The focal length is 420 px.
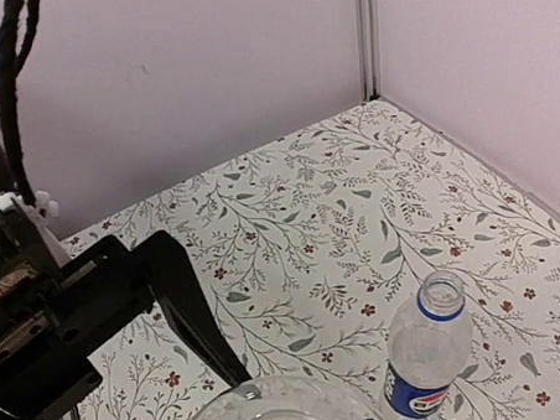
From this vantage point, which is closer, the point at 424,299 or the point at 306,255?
the point at 424,299

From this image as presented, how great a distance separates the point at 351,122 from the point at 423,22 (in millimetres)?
236

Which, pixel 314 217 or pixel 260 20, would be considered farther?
pixel 260 20

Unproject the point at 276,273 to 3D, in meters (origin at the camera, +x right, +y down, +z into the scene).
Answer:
(-0.004, 0.084, 0.559)

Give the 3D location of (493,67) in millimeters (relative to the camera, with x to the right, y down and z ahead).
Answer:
(326, -221, 567)

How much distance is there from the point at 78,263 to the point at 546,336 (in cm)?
49.2

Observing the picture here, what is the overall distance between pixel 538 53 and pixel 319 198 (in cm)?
39.4

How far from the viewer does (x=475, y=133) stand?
668 mm

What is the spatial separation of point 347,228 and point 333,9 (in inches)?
17.17

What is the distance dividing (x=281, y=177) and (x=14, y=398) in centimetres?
57.5

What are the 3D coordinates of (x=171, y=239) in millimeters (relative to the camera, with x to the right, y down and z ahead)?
(-50, 14, 191)

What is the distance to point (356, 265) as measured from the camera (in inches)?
21.55

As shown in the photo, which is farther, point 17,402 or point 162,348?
point 162,348

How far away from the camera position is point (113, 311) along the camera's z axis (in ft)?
0.60

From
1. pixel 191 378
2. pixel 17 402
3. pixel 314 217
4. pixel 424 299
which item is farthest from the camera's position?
pixel 314 217

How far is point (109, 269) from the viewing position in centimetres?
17.7

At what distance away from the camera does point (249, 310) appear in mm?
522

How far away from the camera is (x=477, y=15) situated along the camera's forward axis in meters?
0.55

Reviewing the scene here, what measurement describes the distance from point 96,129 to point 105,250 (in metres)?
0.55

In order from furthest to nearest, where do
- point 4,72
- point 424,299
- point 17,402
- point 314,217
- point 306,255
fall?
point 314,217 > point 306,255 > point 424,299 > point 17,402 > point 4,72

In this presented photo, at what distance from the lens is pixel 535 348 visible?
412mm

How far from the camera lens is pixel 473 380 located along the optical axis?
1.324ft

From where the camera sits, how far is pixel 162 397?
44.8 cm
